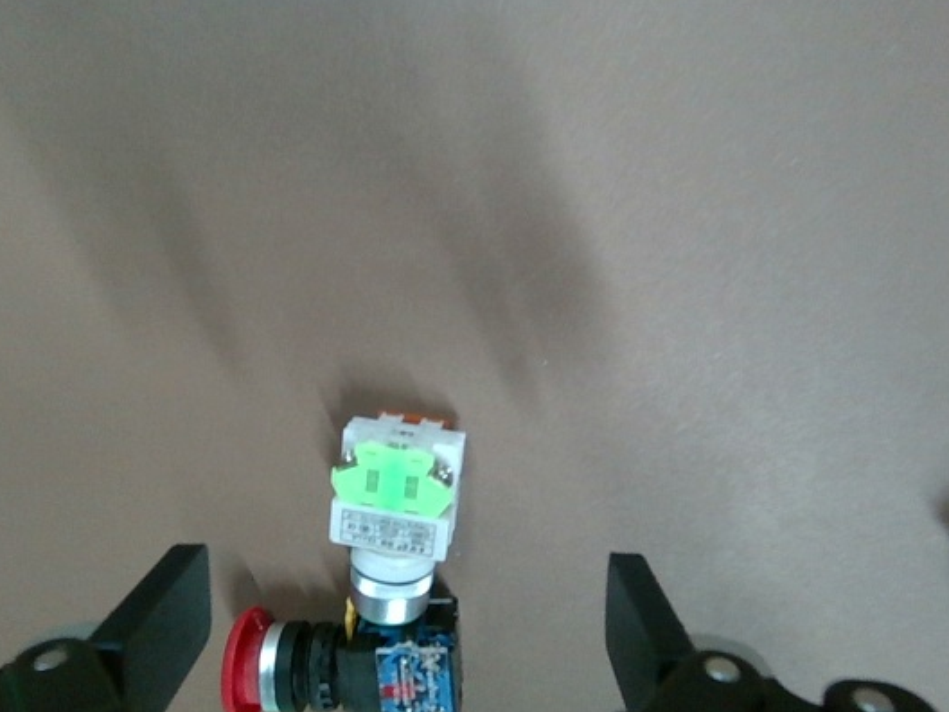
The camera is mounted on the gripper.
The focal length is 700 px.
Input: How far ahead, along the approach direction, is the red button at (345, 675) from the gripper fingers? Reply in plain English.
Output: Counting only the direction the gripper points, the red button at (345, 675) is ahead of the jaw tips by 5.6 centimeters.
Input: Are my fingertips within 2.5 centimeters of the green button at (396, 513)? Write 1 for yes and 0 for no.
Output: 0
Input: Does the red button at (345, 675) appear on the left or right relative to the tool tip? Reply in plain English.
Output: In the photo, the red button at (345, 675) is found to the left of the gripper.
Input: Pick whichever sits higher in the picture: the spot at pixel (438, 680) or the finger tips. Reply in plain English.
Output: The finger tips are higher in the picture.
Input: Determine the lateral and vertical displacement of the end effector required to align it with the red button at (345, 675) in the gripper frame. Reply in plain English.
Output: The in-plane displacement from the gripper axis to the red button at (345, 675) amounts to 2.5 centimeters left and 5.5 centimeters down.
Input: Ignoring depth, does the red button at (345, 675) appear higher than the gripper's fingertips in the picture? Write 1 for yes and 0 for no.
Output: 0.
